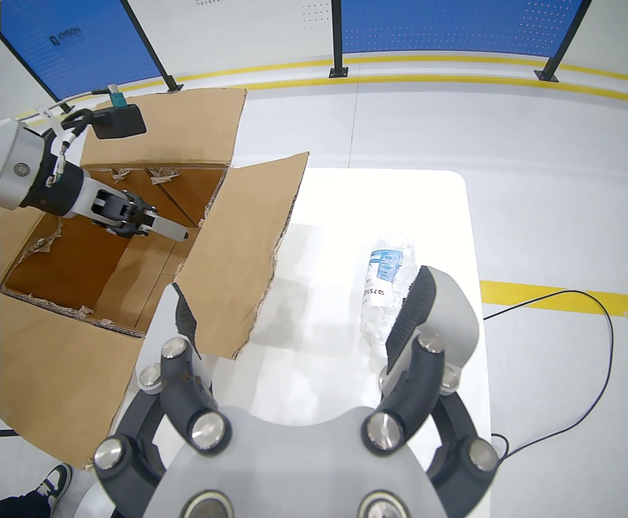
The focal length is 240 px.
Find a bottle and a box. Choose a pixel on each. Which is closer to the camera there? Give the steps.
Bottle: at (391, 272), depth ≈ 34.1 cm
Box: at (81, 290), depth ≈ 41.6 cm
Comparison: 34.1 < 41.6
Answer: bottle
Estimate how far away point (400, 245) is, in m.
0.354
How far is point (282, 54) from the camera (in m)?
1.806
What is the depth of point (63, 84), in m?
2.120
